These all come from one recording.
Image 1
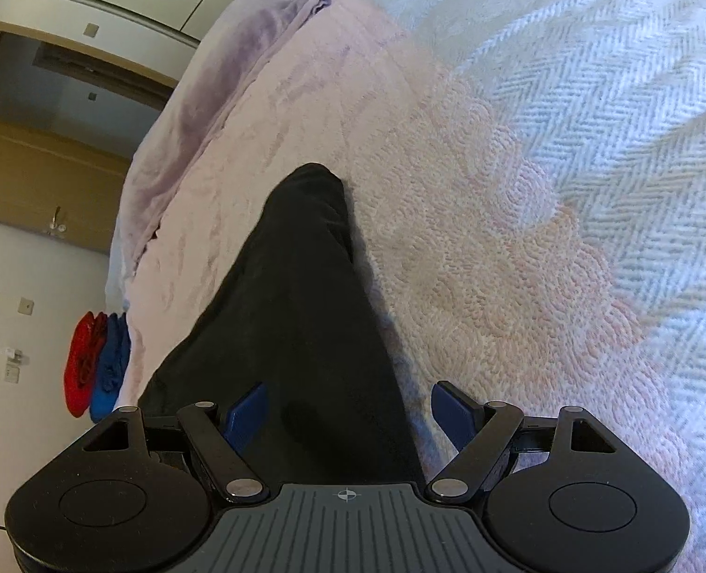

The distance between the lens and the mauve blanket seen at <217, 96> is 54.3 centimetres.
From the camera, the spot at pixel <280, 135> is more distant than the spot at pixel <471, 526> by 27.7 centimetres.
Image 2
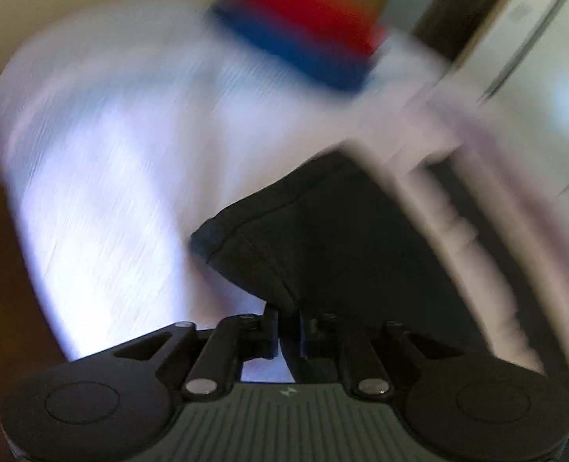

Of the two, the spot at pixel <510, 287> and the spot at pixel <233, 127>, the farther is the spot at pixel <510, 287>.
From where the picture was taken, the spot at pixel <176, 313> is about 16.7 centimetres away.
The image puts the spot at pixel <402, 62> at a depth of 84.1 centimetres.
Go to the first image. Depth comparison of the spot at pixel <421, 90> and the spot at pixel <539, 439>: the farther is the spot at pixel <421, 90>.
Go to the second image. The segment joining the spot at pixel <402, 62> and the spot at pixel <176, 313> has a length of 103.6 centimetres.
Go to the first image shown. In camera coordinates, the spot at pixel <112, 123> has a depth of 237.6 centimetres.
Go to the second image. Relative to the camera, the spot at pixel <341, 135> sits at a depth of 41.2 centimetres.
